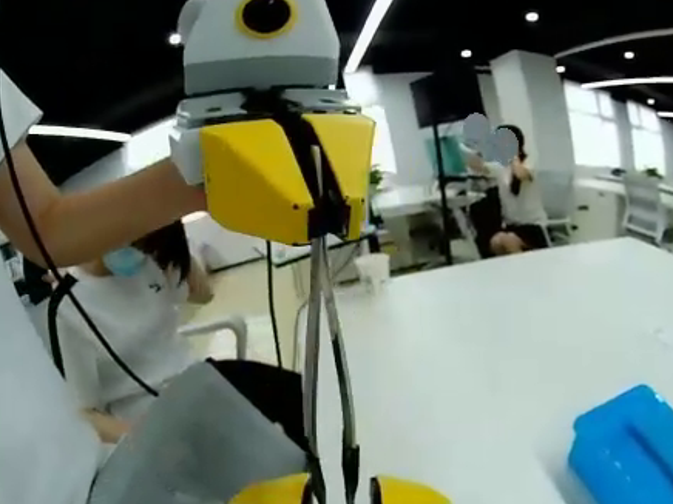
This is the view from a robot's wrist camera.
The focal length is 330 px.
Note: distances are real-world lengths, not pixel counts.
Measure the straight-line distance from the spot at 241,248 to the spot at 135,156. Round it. Somewhere around 243 cm.
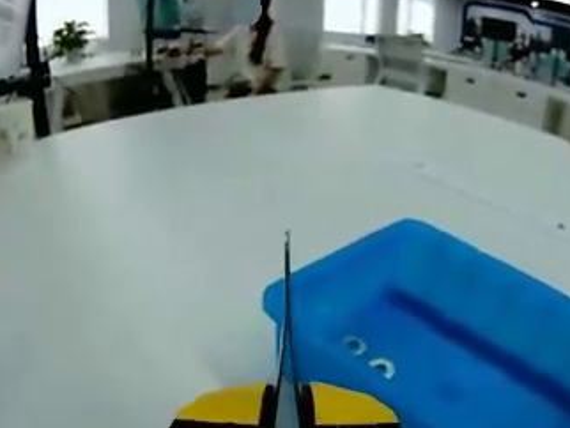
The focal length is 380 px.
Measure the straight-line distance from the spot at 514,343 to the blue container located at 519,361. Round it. Somewhere around 1 cm.
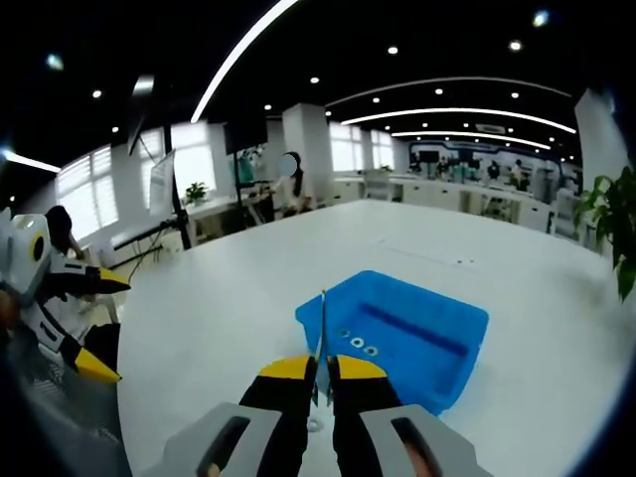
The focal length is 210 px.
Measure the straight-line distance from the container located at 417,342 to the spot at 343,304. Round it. Somewhere around 10 cm.
